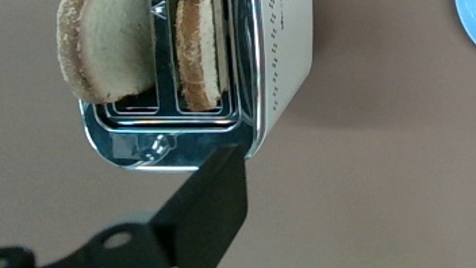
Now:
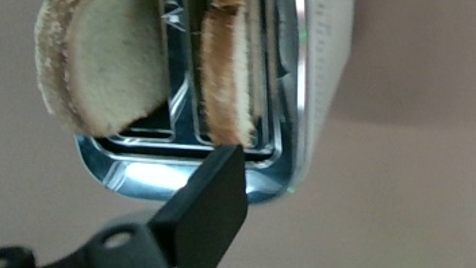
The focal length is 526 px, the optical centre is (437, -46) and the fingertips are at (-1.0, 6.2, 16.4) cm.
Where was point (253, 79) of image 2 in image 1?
[218, 54]
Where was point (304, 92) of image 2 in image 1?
[260, 69]
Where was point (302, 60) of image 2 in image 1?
[256, 41]
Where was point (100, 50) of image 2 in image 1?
[103, 33]
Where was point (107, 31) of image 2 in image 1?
[109, 19]
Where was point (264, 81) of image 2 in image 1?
[227, 58]
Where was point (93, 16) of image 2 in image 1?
[99, 6]
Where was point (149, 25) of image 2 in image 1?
[141, 20]
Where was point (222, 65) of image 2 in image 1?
[191, 32]
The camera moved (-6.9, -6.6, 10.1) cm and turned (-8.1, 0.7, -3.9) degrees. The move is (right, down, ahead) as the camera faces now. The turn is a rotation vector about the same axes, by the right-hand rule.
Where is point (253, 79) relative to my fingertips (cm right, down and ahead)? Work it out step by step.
In image 1: (218, 54)
Lens distortion: small
Corrected for the turn = (218, 54) rotated by (8.1, -0.7, 3.9) degrees = (210, -36)
Shift in y = -36 - 79 = -115 px
Pixels from centre = -36 - (-46) = 10 px
Depth = (focal length × move down - pixels from centre × move ahead) / shift = (526 × (-6.6) - 10 × 10.1) / (-115) = (-3471.6 - 101) / (-115) = -3572.6 / (-115) = 31.1 cm
Right of the camera = (x - centre x) × depth / focal length = (253 - 437) × 31.1 / 526 = -10.9 cm
Down from the camera = (y - centre y) × depth / focal length = (79 - (-46)) × 31.1 / 526 = 7.4 cm
From the fingertips = (right, down, depth) - fingertips = (-10.9, 7.4, 31.1) - (-1.0, 6.2, 16.4) = (-9.9, 1.2, 14.7) cm
If I closed now, would that point be between the fingertips? no
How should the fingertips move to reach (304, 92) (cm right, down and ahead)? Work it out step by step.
In image 1: (260, 69)
Lens distortion: small
Corrected for the turn = (260, 69) rotated by (8.1, -0.7, 3.9) degrees = (251, -19)
Shift in y = -19 - 92 = -111 px
Pixels from centre = -19 - (-46) = 27 px
Depth = (focal length × move down - pixels from centre × move ahead) / shift = (526 × (-6.6) - 27 × 10.1) / (-111) = (-3471.6 - 272.7) / (-111) = -3744.3 / (-111) = 33.7 cm
Right of the camera = (x - centre x) × depth / focal length = (304 - 437) × 33.7 / 526 = -8.5 cm
Down from the camera = (y - centre y) × depth / focal length = (92 - (-46)) × 33.7 / 526 = 8.8 cm
From the fingertips = (right, down, depth) - fingertips = (-8.5, 8.8, 33.7) - (-1.0, 6.2, 16.4) = (-7.5, 2.6, 17.3) cm
If I closed now, would that point be between the fingertips? no
